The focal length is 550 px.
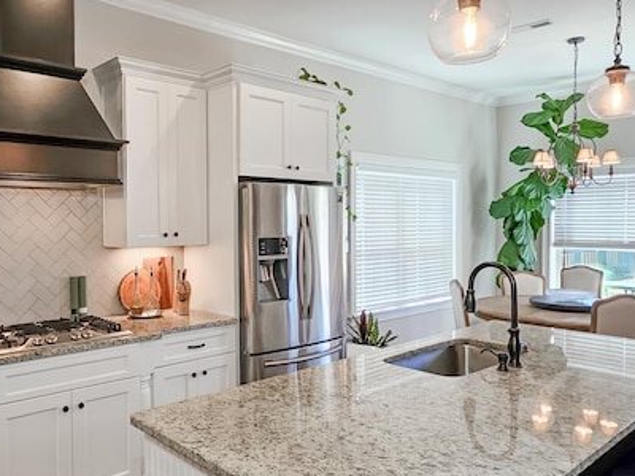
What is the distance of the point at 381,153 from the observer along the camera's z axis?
211 inches

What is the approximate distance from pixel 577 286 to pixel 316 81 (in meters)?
3.48

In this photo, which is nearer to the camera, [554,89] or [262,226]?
[262,226]

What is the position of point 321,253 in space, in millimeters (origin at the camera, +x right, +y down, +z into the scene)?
(20, 102, 3775)

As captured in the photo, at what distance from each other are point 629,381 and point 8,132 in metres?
2.81

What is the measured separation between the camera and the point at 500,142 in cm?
688

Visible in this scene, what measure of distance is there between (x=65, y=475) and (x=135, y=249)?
1432 millimetres

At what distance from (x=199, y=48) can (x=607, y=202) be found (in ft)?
15.0

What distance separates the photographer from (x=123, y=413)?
2.86 meters

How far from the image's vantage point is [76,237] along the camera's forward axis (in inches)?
128

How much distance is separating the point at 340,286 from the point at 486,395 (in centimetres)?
207

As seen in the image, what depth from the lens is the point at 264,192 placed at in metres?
3.46

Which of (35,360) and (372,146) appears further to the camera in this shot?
(372,146)

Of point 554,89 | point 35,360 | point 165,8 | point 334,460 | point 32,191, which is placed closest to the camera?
point 334,460

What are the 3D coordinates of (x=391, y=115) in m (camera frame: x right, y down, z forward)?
(0.71, -1.21, 5.51)

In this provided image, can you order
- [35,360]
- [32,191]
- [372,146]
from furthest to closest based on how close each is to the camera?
1. [372,146]
2. [32,191]
3. [35,360]

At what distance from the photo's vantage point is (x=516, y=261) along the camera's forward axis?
6012mm

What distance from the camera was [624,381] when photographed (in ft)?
6.96

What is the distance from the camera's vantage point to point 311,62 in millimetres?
4740

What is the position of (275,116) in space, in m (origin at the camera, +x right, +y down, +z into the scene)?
(-0.28, -0.81, 3.66)

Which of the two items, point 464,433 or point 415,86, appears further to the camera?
point 415,86

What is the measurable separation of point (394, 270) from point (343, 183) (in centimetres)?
114

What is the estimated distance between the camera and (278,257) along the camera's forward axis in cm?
354
